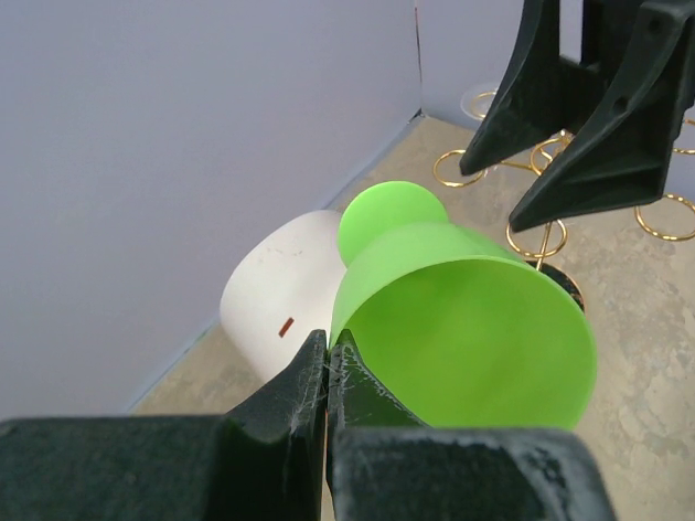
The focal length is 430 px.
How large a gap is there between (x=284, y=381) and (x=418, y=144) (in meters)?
0.88

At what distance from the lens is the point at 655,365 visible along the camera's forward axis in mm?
566

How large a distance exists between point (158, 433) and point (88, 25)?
0.55 metres

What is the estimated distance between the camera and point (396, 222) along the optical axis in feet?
0.91

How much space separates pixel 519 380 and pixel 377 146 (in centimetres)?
81.7

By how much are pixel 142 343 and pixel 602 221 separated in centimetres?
77.8

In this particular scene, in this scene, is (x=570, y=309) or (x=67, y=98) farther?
(x=67, y=98)

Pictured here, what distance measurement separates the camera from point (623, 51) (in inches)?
8.72

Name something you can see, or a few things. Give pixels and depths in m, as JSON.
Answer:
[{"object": "bowl wall", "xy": [470, 330], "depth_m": 0.185}]

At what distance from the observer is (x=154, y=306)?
2.156 ft

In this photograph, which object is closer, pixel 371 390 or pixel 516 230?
pixel 371 390

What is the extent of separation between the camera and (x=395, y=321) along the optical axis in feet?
0.64

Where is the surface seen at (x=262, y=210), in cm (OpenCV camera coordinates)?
(-14.8, -8.7, 74.7)

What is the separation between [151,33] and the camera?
19.61 inches

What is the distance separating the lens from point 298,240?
48.8cm

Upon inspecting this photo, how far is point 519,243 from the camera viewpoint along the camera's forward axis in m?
0.72

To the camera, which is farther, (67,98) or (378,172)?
(378,172)

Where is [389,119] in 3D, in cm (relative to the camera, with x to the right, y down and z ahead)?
(9.1, -30.1, 91.9)
